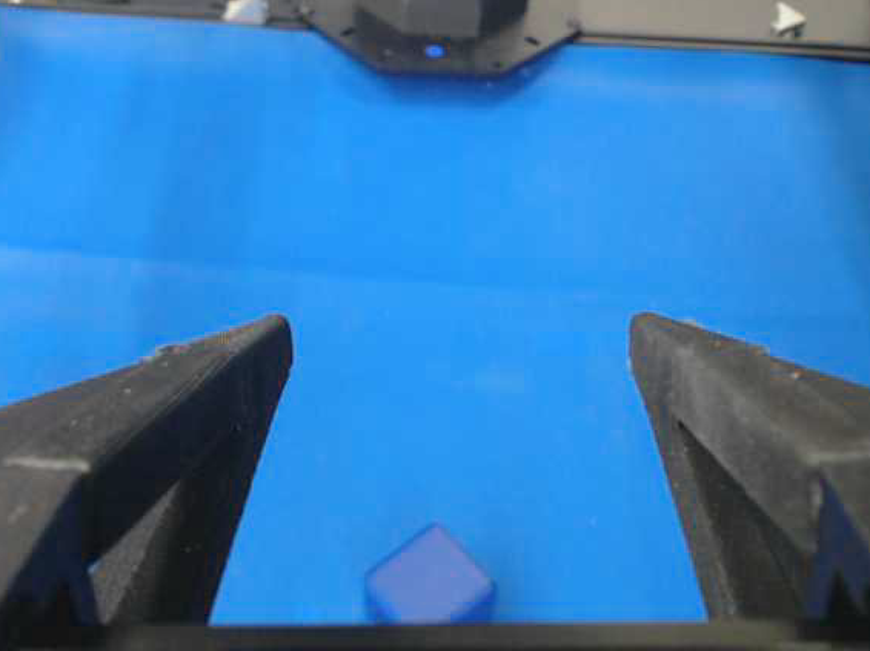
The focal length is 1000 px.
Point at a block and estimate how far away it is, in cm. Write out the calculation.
Location: (429, 581)
Edges: (366, 574), (488, 574)
Size in pixels = 488 - 366 = 122 px
Physical size ~ 4.8 cm
Distance = focal length * physical size / size in pixels = 1000 * 4.8 / 122 = 39.3 cm
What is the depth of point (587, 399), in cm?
51.3
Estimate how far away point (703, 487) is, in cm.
12.8
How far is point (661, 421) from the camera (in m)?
0.139
